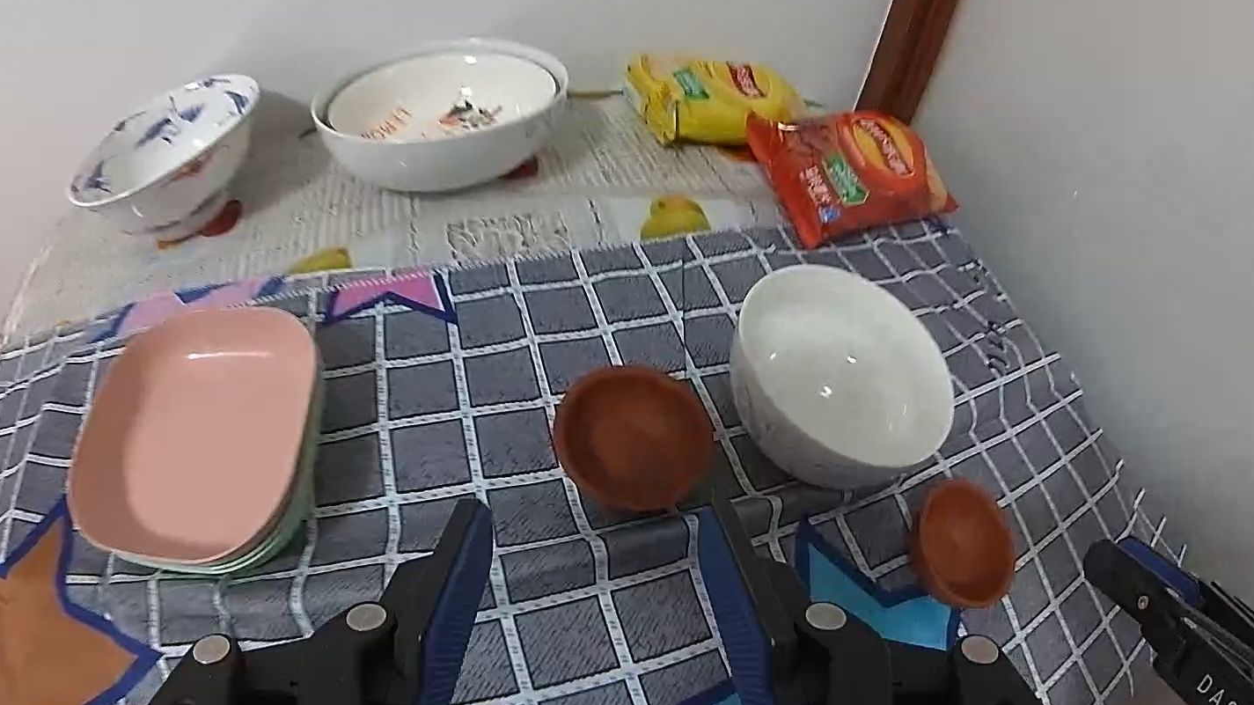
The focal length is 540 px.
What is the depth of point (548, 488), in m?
0.250
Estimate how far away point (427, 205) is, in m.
0.359
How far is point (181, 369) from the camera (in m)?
0.242
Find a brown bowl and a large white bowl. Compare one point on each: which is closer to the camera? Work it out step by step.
Brown bowl: pixel (630, 430), depth ~ 25.7 cm
Large white bowl: pixel (444, 116), depth ~ 41.4 cm
Compare the depths: 25.7 < 41.4
Closer to the camera: brown bowl
